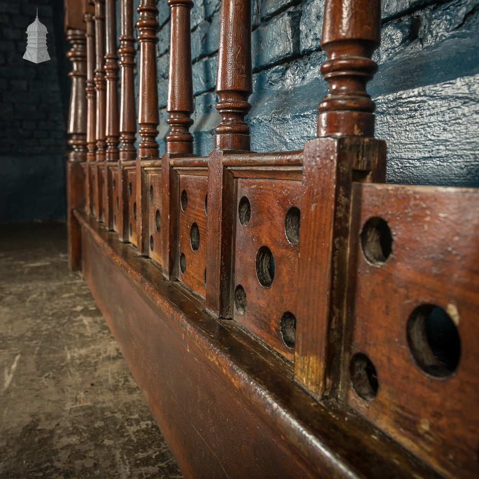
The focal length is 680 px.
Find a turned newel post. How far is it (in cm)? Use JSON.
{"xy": [75, 141], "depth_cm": 179.9}
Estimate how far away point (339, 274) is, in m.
0.71
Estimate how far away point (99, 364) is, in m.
1.20
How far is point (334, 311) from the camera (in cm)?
71.4
